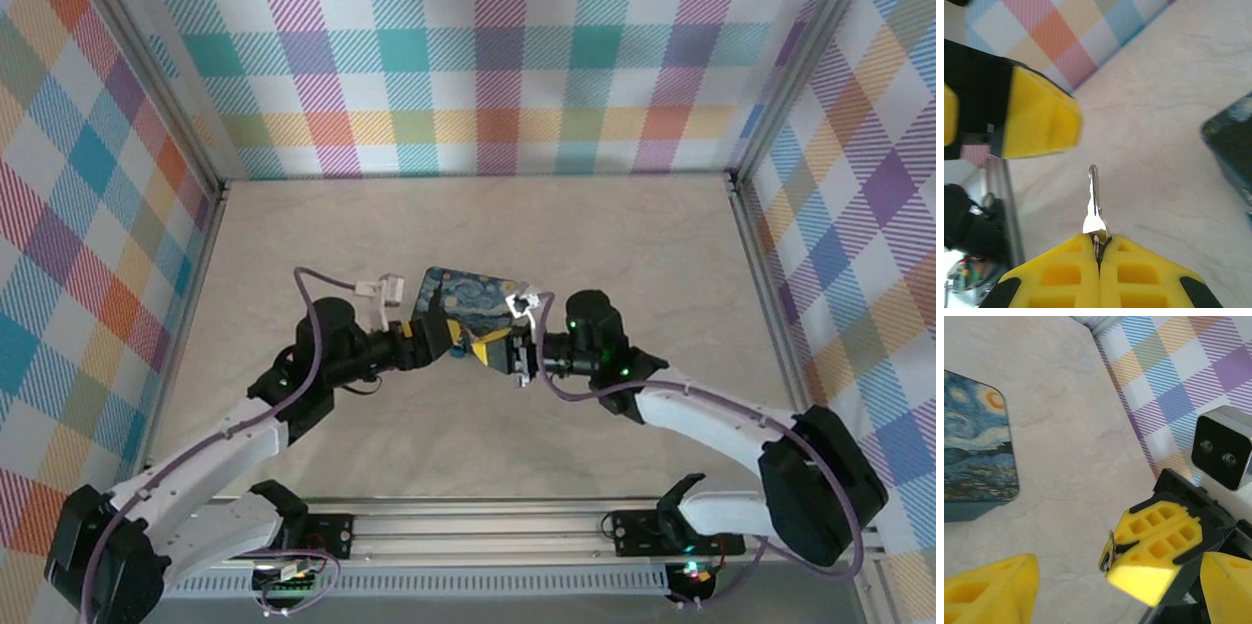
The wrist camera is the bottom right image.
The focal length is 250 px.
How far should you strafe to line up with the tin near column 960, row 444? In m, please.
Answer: left: 0.136
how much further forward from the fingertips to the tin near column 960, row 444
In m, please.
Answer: 0.137
